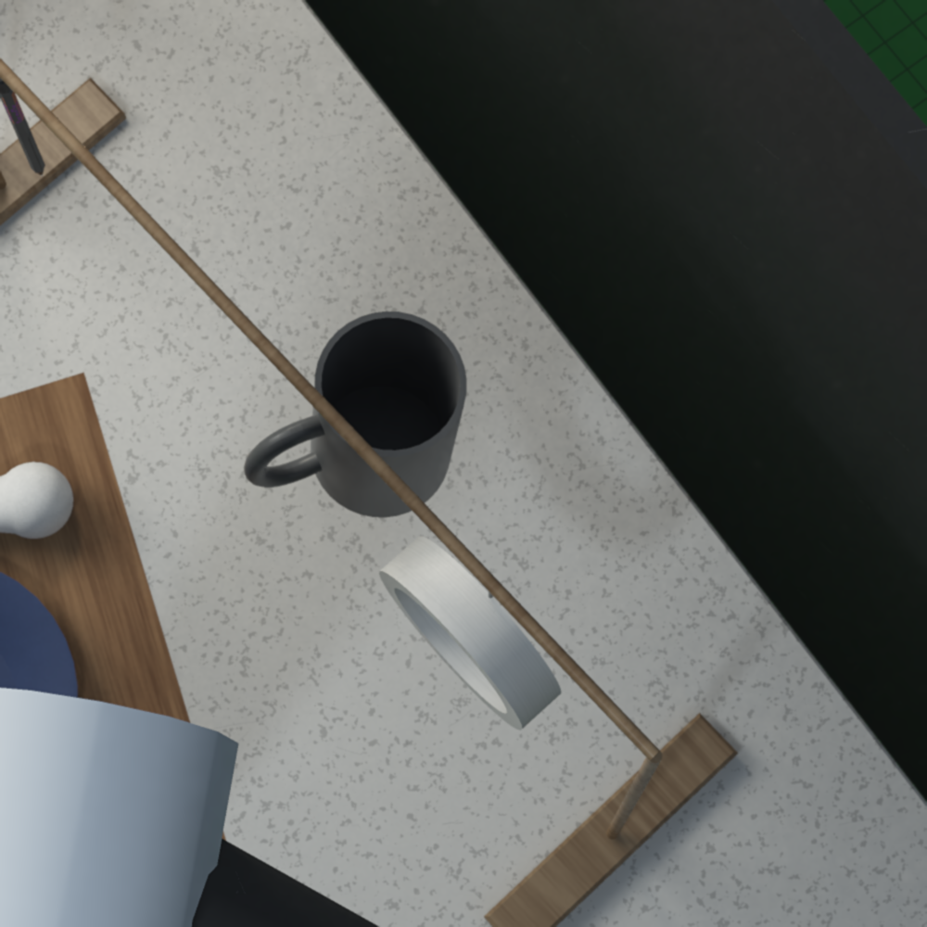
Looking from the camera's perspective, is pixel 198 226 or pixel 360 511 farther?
pixel 198 226

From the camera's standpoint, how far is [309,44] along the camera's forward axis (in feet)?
5.128

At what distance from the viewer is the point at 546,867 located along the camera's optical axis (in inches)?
56.65

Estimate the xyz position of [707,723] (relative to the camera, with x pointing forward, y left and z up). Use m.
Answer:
(1.458, -0.132, -0.141)

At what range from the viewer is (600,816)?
144.5 cm

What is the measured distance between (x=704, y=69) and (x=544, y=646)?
0.447 metres

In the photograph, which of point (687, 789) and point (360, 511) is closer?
point (360, 511)

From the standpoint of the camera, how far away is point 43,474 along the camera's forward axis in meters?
1.463

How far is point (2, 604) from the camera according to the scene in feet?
4.821

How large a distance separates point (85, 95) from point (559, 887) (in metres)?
0.522

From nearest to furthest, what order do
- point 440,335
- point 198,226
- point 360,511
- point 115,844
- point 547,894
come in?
point 115,844 < point 440,335 < point 360,511 < point 547,894 < point 198,226

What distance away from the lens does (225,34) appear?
5.132 feet

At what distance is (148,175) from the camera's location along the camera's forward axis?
154.3cm

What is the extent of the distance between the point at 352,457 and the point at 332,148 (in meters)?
0.388

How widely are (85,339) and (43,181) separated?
0.311 feet

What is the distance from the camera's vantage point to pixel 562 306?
6.987 feet

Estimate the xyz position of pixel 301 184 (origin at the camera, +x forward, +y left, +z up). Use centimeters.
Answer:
(154.3, 9.2, 16.0)
